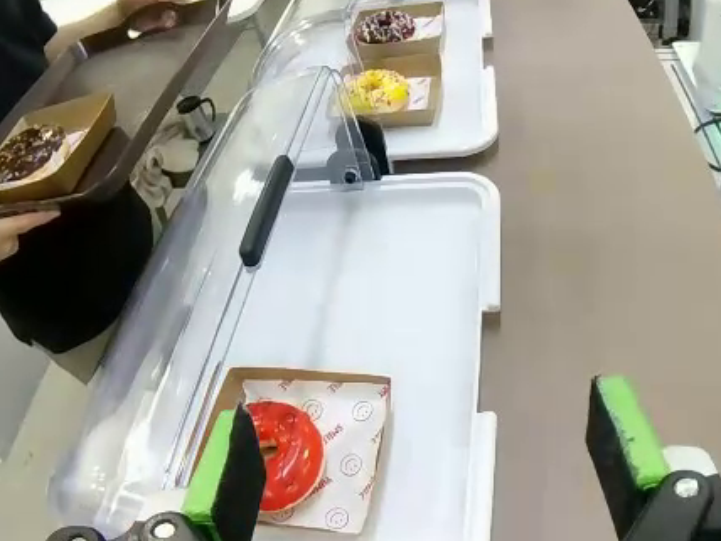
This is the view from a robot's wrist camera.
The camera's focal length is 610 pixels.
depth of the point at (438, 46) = 83.2 centimetres
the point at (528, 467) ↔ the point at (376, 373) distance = 14.3 centimetres
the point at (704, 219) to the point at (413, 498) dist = 42.3 centimetres
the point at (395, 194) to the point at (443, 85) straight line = 23.3 centimetres
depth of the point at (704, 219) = 57.9 centimetres
